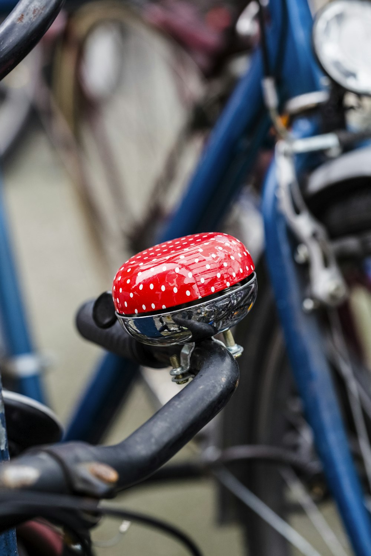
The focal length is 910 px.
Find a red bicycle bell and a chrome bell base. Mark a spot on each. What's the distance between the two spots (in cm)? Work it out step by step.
Red bicycle bell: pixel (186, 289), depth ≈ 38.9 cm
Chrome bell base: pixel (194, 317), depth ≈ 39.1 cm
Offset in the image plane ≈ 1.3 cm
Depth offset = 39.1 - 38.9 = 0.2 cm
Straight-line distance = √(offset in the image plane² + depth offset²) = √(1.3² + 0.2²) = 1.3 cm
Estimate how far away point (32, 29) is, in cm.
41.6
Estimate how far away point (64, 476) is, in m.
0.33
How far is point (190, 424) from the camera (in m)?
0.35
